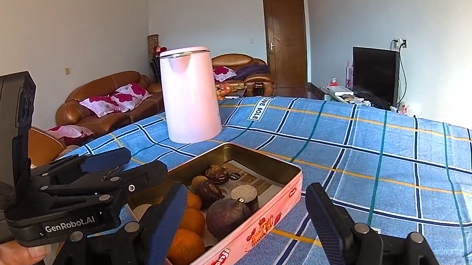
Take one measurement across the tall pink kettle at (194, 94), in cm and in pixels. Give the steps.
Real size ≈ 12.2 cm
Opposite edges: (163, 99), (215, 91)
Size in pixels = √((215 - 163)² + (99 - 91)²) = 53 px
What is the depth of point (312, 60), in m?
4.05
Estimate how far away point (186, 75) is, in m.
0.41
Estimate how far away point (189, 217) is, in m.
0.21
